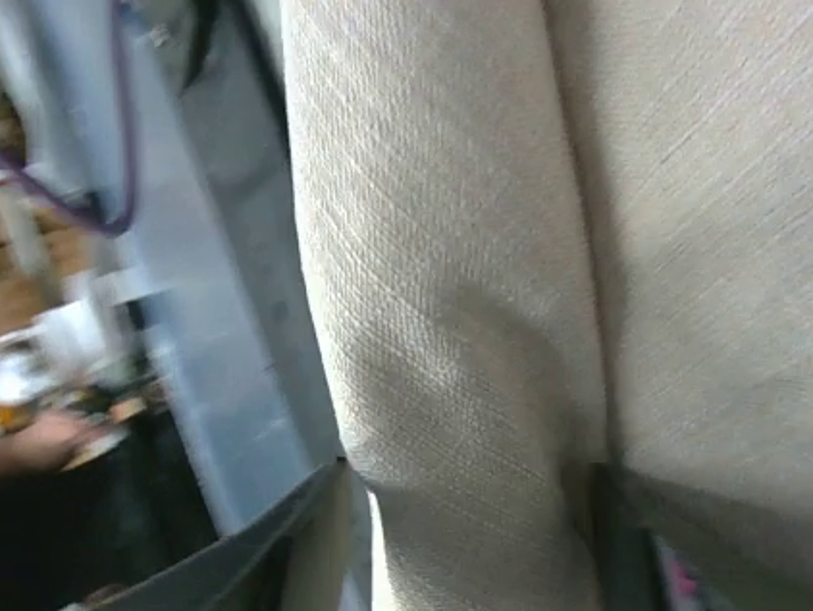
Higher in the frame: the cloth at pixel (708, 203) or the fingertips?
In the frame, the cloth at pixel (708, 203) appears higher than the fingertips.
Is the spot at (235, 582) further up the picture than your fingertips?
No.
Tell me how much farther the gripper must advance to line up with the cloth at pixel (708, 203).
Approx. 1.0 centimeters.
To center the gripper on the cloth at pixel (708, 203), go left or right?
Right, as far as I can tell.
